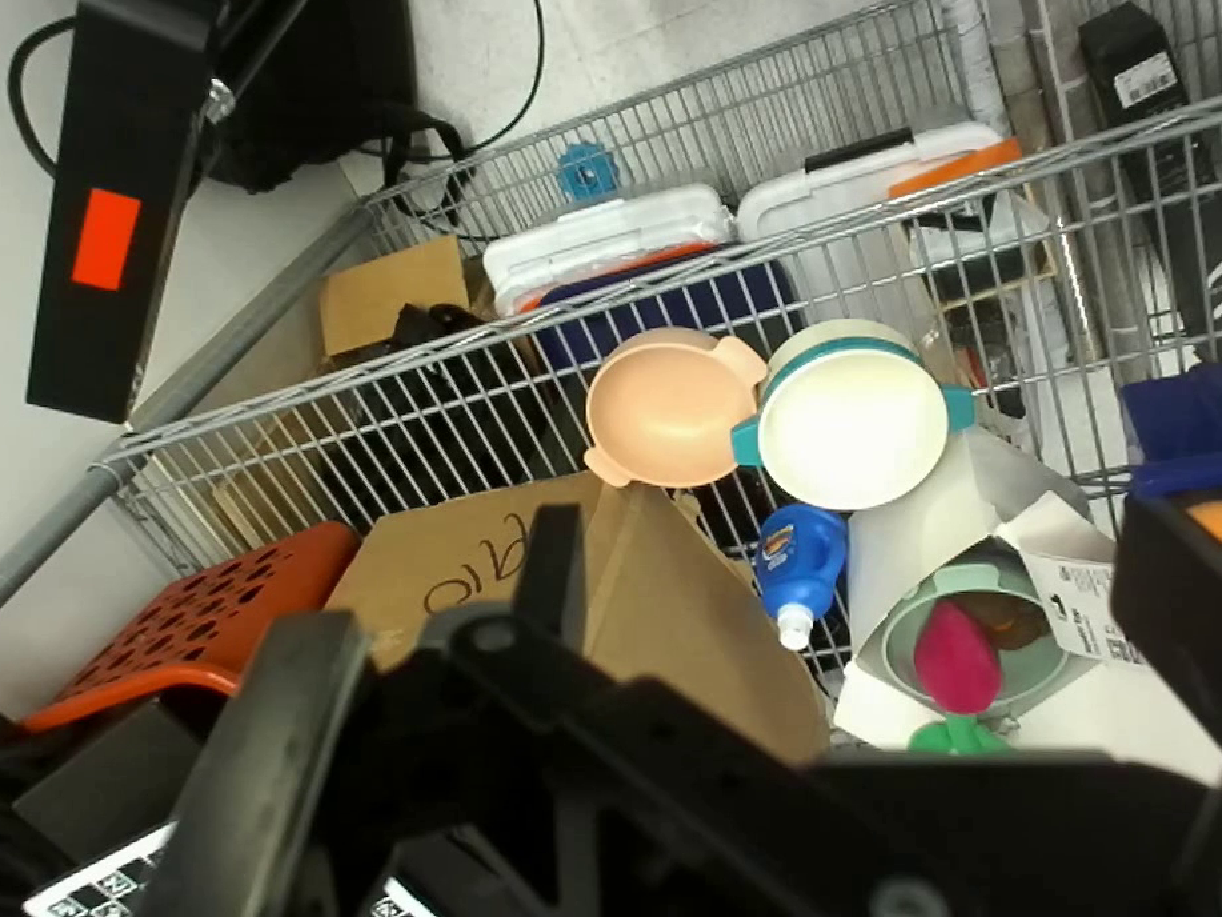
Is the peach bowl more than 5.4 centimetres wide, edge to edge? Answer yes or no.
yes
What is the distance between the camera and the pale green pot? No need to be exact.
Roughly 65 centimetres from the viewpoint.
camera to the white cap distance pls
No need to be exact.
It's 69 centimetres away.
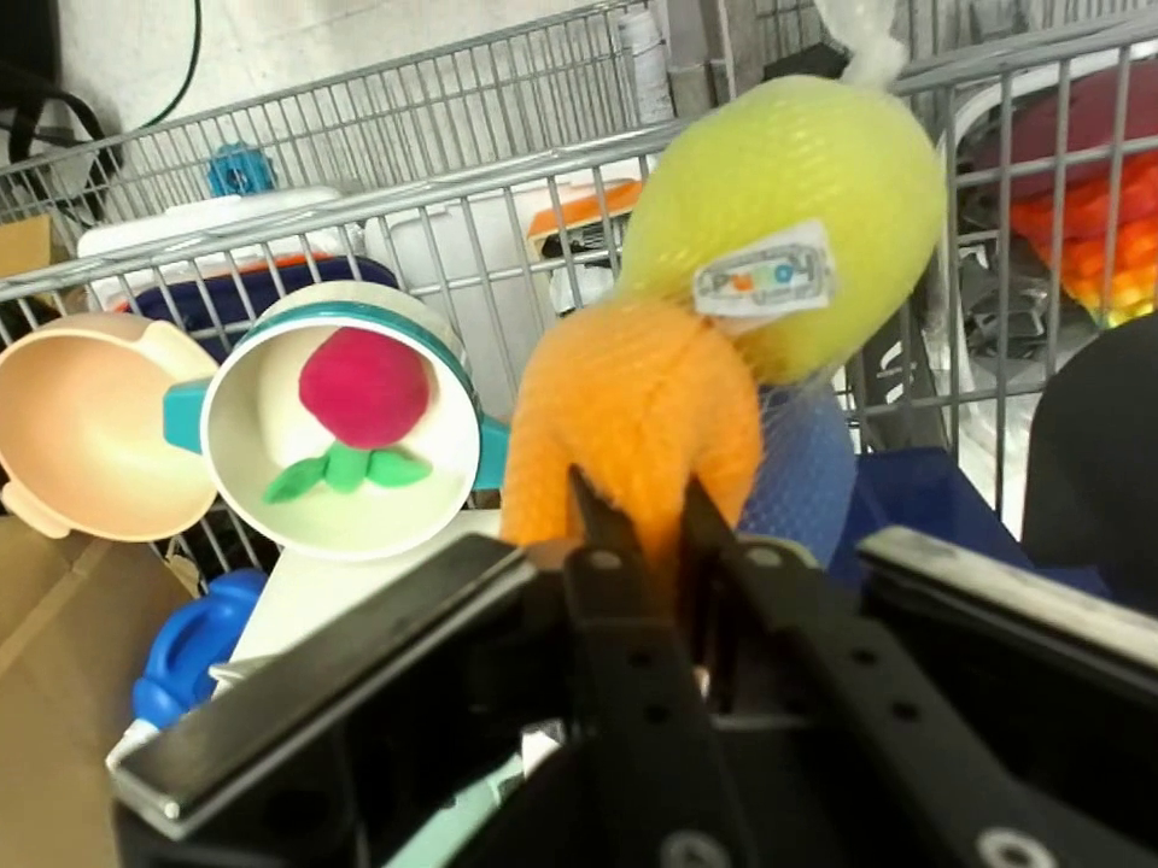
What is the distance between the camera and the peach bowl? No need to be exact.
Roughly 48 centimetres from the viewpoint.
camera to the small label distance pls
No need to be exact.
It's 17 centimetres away.
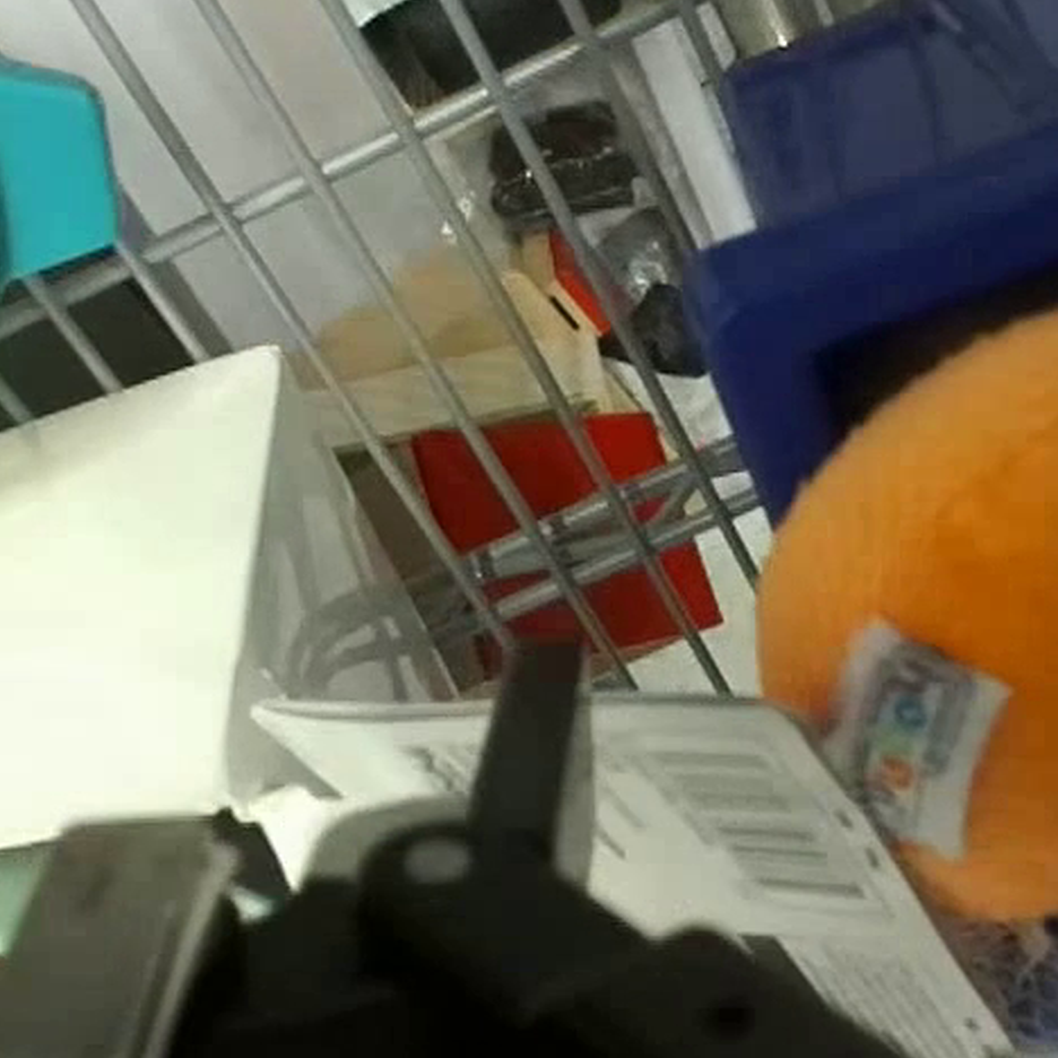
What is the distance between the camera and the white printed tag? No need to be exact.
Roughly 17 centimetres from the viewpoint.
